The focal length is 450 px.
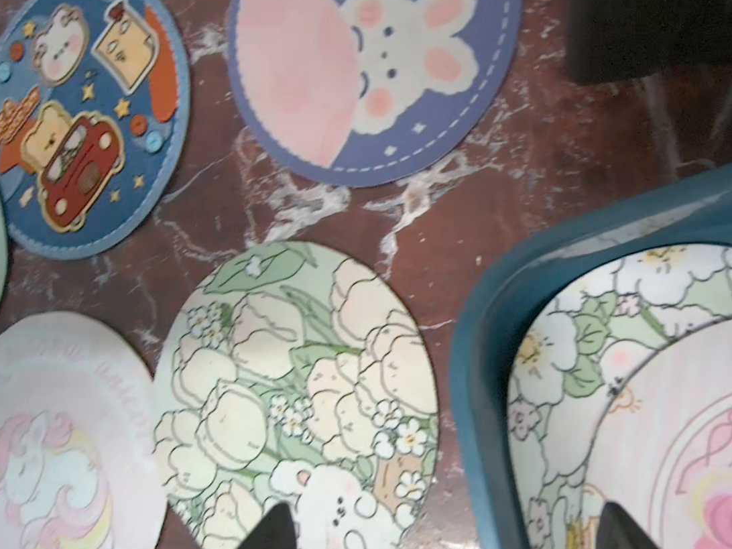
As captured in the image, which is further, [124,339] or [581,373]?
[124,339]

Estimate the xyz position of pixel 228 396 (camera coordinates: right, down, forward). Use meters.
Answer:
(-0.078, 0.067, 0.286)

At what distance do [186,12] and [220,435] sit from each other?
0.811ft

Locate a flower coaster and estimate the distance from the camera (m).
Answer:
(576, 333), 0.202 m

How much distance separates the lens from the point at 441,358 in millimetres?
238

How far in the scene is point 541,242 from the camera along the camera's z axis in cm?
15.2

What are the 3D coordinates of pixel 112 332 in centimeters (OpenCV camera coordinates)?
(-15.7, 3.4, 32.1)

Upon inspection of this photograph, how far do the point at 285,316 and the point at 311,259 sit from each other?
1.35 inches

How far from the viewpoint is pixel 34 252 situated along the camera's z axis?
0.35 metres

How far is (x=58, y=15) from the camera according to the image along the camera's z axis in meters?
0.35

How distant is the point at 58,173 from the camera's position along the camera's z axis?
1.126 ft

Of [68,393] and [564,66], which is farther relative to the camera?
[68,393]

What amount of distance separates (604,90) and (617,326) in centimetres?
11.0

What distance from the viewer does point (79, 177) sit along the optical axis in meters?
0.34

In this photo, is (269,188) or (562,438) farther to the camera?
(269,188)

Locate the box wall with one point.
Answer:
[485,360]

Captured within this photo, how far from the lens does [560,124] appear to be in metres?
0.22

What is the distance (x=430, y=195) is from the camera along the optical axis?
0.794 feet

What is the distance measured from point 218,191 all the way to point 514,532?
239mm
